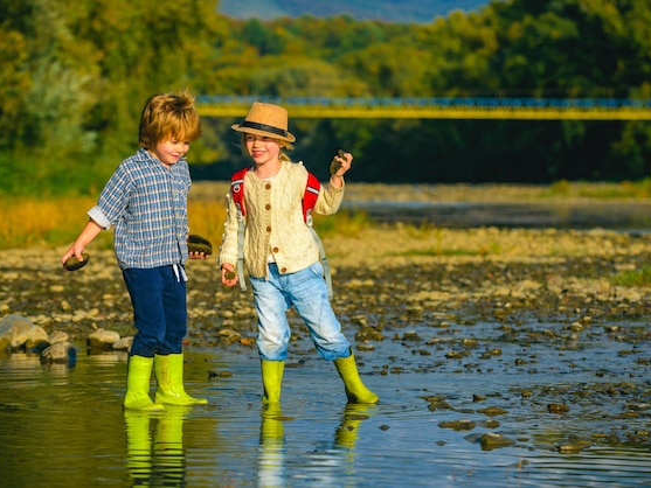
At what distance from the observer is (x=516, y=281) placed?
32.8 m

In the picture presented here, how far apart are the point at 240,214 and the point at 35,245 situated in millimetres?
28004

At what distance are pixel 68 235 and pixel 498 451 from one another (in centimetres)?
3312

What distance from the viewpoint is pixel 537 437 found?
46.6 ft

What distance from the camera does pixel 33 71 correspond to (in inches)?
2938

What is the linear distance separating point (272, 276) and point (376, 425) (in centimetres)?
185

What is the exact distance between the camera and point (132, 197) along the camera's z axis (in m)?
16.3

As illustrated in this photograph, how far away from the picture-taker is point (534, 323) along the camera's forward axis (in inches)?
969

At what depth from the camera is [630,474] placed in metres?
12.5

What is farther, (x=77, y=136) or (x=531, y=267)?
(x=77, y=136)

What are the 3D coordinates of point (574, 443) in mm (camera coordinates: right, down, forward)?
(1276, 1022, 13740)

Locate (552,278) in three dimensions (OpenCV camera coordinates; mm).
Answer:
(2753, 419, 32550)

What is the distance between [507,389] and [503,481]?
525 centimetres

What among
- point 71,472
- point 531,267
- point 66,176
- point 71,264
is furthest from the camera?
point 66,176

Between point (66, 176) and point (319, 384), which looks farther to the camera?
point (66, 176)

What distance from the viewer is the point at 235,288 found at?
31.4 metres

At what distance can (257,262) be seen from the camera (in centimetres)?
1645

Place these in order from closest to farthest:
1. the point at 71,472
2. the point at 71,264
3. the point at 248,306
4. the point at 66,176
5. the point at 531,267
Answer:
the point at 71,472 → the point at 71,264 → the point at 248,306 → the point at 531,267 → the point at 66,176

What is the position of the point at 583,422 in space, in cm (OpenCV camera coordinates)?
(145, 100, 1506)

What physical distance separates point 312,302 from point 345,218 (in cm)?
3664

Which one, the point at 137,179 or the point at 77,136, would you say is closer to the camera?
the point at 137,179

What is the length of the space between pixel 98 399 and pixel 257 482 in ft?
15.4

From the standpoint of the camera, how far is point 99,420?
15282 millimetres
